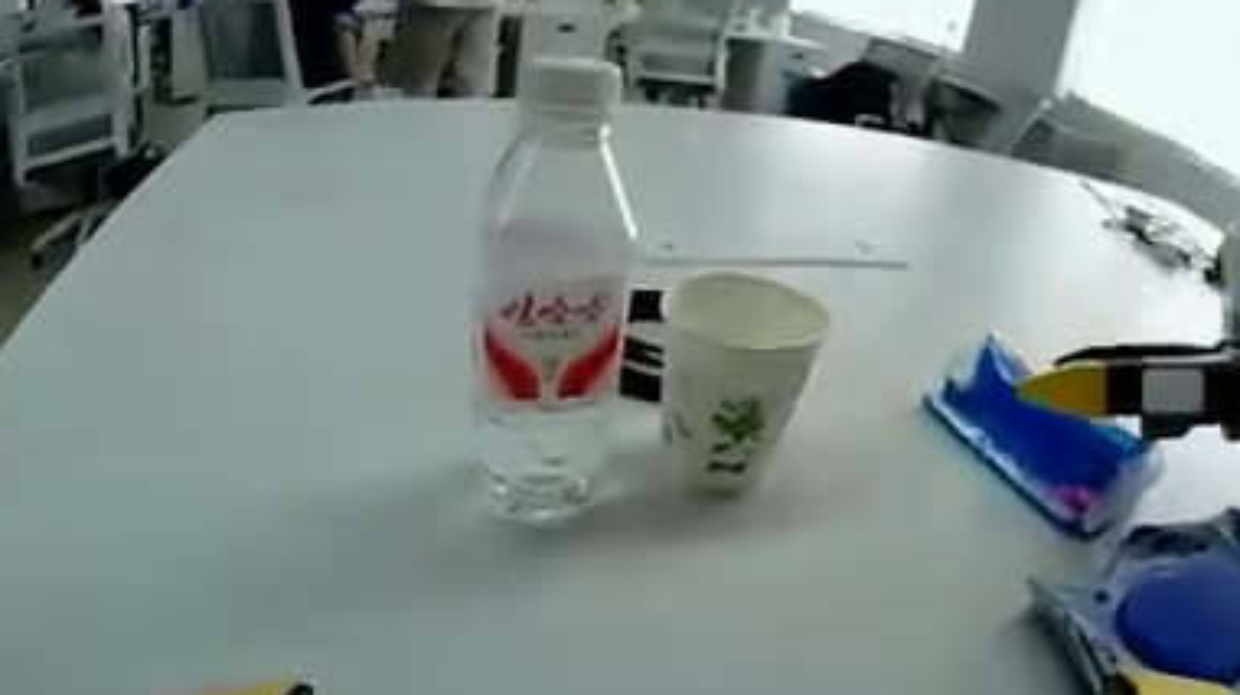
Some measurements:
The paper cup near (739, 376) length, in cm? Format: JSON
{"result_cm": 9.7}
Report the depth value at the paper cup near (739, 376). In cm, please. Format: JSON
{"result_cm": 26.7}
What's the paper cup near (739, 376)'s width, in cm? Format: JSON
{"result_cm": 5.8}
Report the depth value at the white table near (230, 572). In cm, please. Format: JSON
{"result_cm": 21.7}
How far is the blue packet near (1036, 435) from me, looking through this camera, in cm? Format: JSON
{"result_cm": 36.1}
